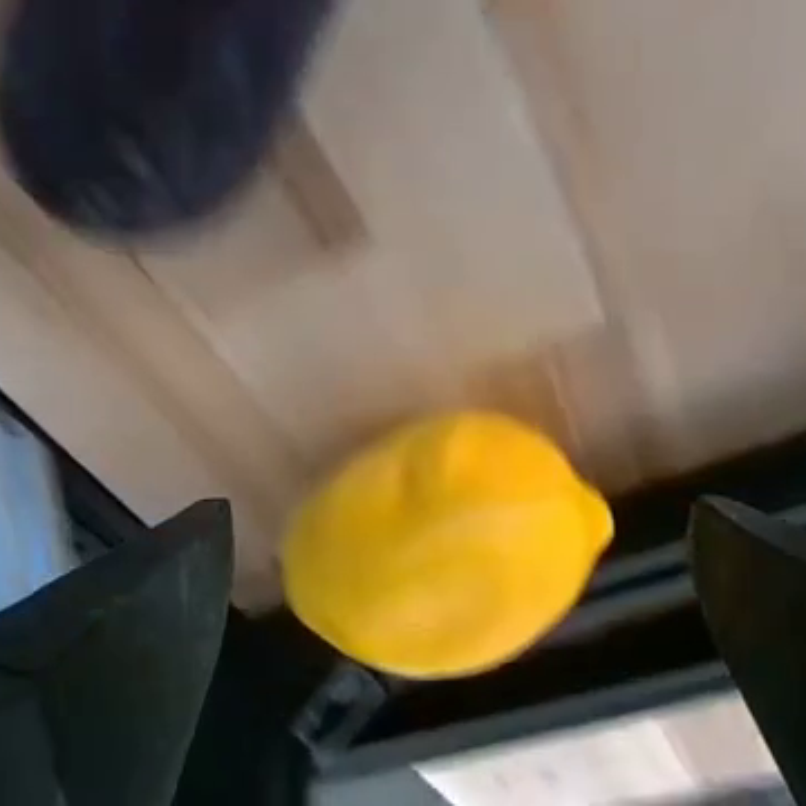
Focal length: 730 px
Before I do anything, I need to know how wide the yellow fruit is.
roughly 6.8 centimeters

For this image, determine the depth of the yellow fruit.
It's roughly 15.1 centimeters from the lens.

